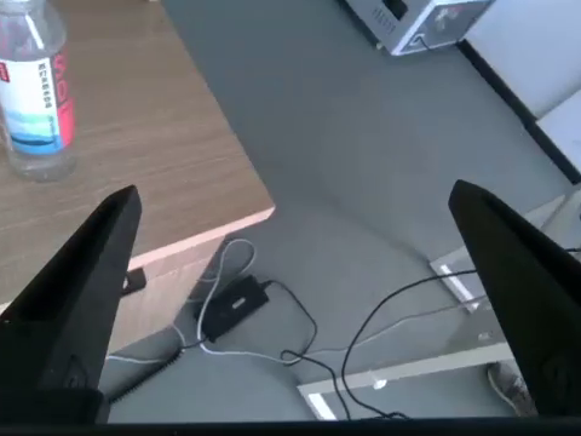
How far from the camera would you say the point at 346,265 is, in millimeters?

The point at 346,265 sits about 1327 mm away.

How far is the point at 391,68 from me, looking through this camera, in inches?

Somewhere near 79.2 in.

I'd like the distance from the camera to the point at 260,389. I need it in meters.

About 1.024 m from the camera.

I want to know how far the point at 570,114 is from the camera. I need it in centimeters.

Approximately 215.9 cm.

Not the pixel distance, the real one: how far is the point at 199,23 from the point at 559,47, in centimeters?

Best guess: 186.6 cm.

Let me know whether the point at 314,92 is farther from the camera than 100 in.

no

